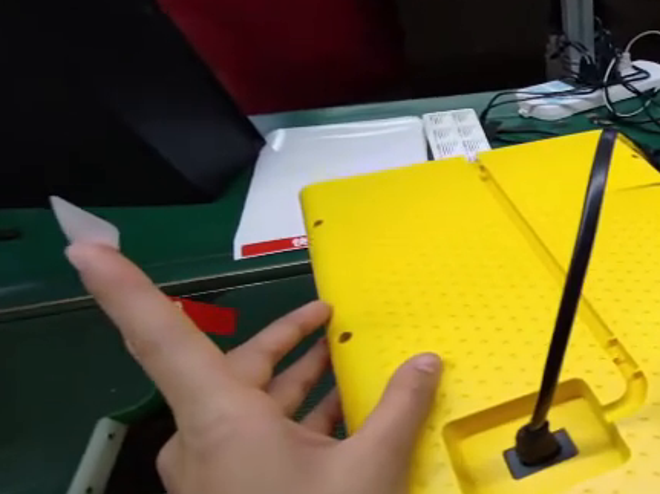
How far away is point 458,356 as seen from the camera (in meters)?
0.221

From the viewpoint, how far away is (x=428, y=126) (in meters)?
0.733

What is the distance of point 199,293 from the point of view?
2.013 ft

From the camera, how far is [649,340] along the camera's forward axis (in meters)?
0.187

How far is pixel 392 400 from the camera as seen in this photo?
19.7 centimetres

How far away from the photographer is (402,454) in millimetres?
183

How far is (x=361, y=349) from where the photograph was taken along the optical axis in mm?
250

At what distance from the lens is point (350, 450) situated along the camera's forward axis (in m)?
0.182

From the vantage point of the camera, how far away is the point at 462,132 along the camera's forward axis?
0.697m
